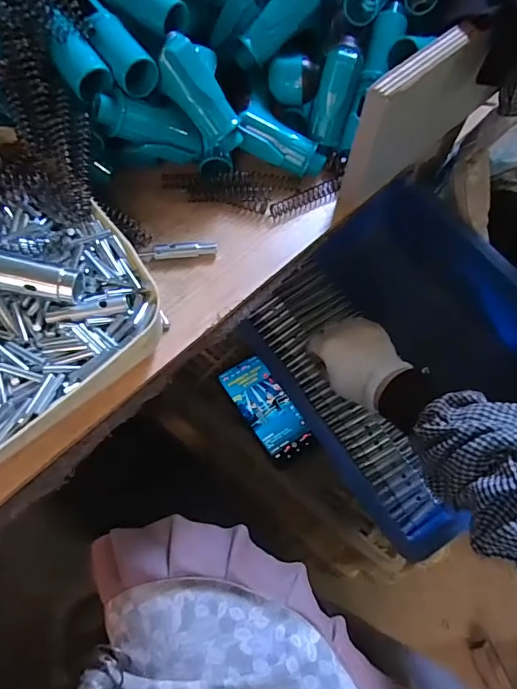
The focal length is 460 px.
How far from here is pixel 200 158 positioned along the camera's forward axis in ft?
1.277

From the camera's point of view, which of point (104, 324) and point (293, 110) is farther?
point (293, 110)

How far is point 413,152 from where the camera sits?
0.426m

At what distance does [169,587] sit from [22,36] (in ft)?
1.481

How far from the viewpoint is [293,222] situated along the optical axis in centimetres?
39.8

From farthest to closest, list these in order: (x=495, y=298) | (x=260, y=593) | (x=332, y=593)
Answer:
(x=332, y=593) → (x=495, y=298) → (x=260, y=593)

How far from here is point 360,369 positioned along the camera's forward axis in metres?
0.492

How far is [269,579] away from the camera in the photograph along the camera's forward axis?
1.362 feet

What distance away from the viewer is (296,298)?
622mm

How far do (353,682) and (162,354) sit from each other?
1.012ft

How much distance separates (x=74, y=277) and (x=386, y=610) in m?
0.761

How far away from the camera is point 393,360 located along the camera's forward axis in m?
0.501

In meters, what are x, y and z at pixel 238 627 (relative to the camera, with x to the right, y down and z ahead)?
(-0.017, 0.244, 0.394)

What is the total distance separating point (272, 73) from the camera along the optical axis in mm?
405

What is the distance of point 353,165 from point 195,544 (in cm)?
36.3

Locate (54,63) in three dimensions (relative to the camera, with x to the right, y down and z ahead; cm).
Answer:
(-14.5, -19.9, 32.4)

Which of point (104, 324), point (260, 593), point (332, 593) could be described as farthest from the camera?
point (332, 593)

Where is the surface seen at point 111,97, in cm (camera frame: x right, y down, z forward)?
(-11.0, -18.5, 34.2)

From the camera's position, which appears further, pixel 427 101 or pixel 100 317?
pixel 427 101

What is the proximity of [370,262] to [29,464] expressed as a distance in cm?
55.5

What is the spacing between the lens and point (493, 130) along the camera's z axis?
60.5 centimetres

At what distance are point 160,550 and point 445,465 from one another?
0.271m

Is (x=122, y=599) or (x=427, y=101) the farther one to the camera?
(x=122, y=599)
